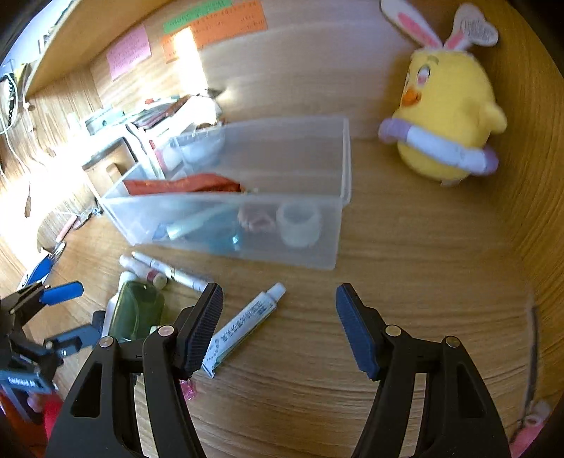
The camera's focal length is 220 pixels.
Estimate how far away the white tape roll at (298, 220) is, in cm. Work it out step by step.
Actual size: about 2.9 cm
Edges: (277, 225), (321, 225)
Size in the image = 321 - 277 = 44 px
Depth = focal length * actual size / size in the image = 220 * 2.9 / 44 = 14.5 cm
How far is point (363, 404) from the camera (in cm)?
9.6
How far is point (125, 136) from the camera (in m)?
0.271
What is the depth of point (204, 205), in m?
0.149
